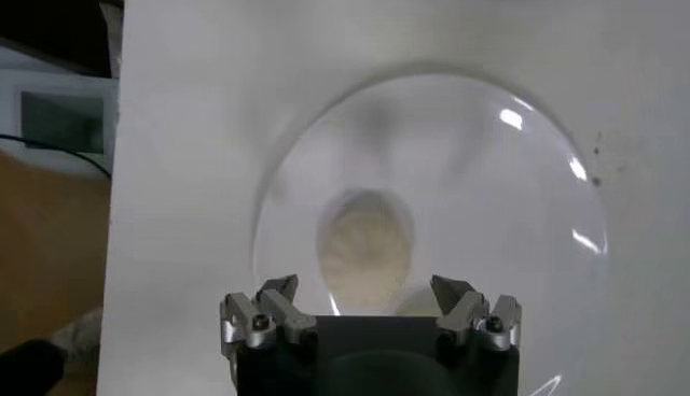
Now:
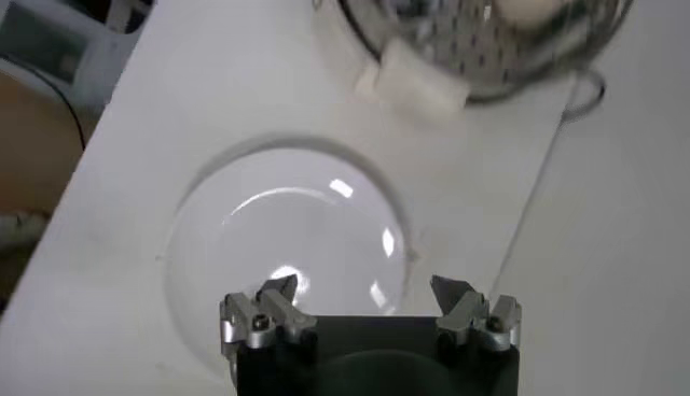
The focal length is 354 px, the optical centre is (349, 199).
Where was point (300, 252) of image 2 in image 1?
[441, 228]
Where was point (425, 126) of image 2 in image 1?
out of view
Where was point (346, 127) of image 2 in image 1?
[440, 28]
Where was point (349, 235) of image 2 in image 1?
[502, 179]
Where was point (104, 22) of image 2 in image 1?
[110, 76]
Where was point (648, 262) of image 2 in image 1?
out of view
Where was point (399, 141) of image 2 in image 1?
[522, 19]
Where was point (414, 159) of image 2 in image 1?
[553, 37]
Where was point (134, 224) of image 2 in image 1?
[209, 267]
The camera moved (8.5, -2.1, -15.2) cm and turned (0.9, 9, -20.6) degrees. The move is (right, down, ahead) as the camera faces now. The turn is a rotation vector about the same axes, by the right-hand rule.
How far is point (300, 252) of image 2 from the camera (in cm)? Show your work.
In image 1: (441, 228)
Lens distortion: small
With the camera's turn undone = (441, 228) rotated by (-0.9, -9, 20.6) degrees = (368, 253)
Disparity in x = 368 − 300 = 68 px
Pixels from centre = 368 − 349 = 19 px
Depth = (focal length × move right − pixels from centre × move ahead) ÷ disparity = (354 × 8.5 − 19 × (-15.2)) ÷ 68 = (3009 − (-288.8)) ÷ 68 = 3297.8 ÷ 68 = 48.5 cm
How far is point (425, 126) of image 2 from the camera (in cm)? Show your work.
In image 1: out of view, so can't triangulate
Estimated depth ≈ 51.4 cm
